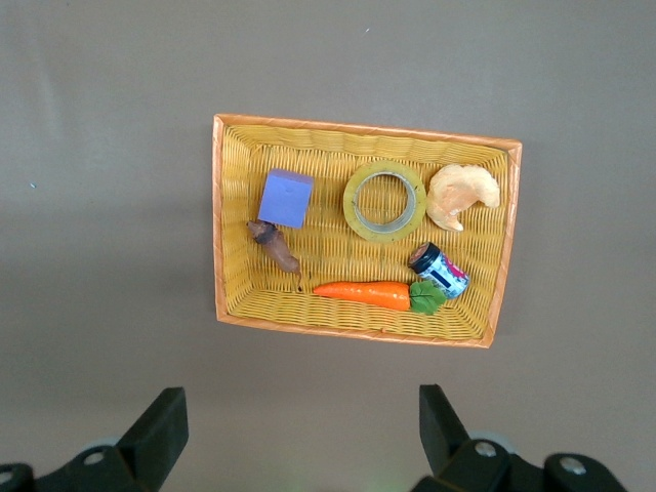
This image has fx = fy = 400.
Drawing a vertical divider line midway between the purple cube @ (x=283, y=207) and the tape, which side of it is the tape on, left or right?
right

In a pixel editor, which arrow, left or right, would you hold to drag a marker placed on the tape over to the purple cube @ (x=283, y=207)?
left

